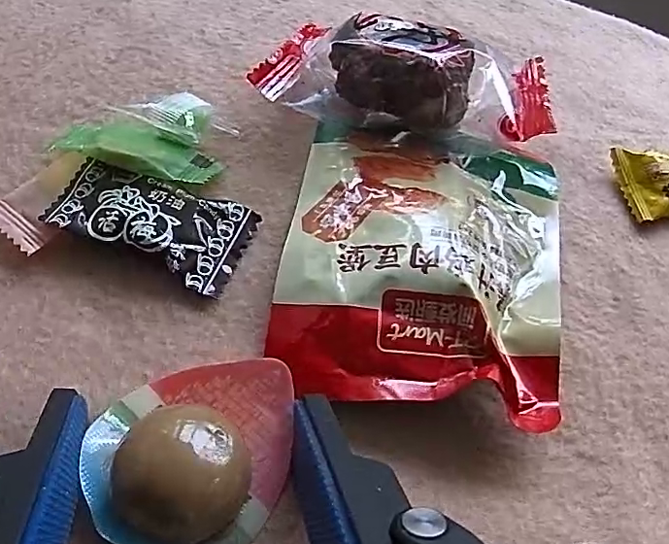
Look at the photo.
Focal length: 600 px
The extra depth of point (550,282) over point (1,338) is 0.024m.
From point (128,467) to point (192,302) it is 0.049m.
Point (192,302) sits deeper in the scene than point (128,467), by 0.040m.
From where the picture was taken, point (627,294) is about 0.162m away.
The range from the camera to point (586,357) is 0.149m.
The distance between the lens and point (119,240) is 0.139m.
